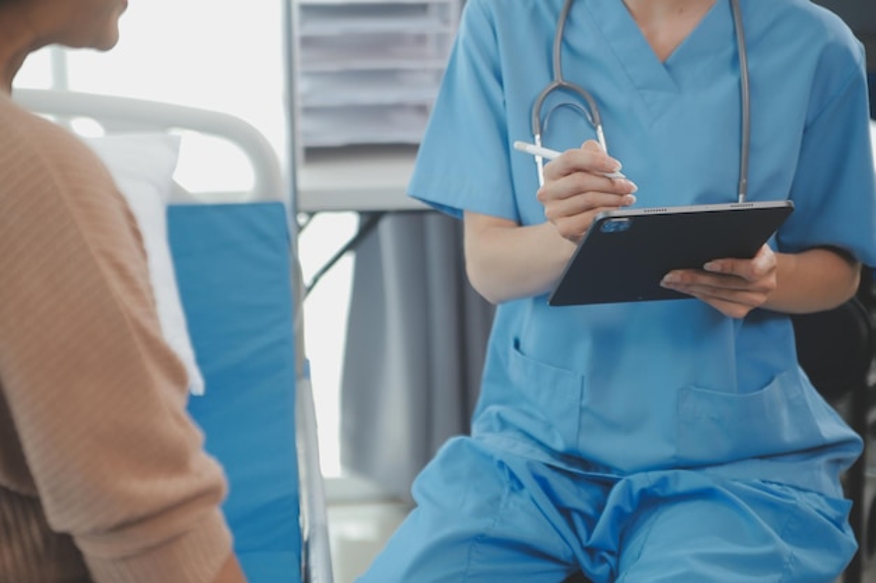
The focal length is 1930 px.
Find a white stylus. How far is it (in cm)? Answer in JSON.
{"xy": [552, 154], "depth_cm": 231.4}
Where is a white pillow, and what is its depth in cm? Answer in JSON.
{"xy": [149, 210], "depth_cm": 280.9}
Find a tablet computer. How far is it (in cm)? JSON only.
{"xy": [661, 248], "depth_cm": 224.1}
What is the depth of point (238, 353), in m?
2.90
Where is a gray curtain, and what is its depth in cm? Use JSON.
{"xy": [409, 348], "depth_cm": 388.8}
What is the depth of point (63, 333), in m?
1.67
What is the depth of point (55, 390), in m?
1.67
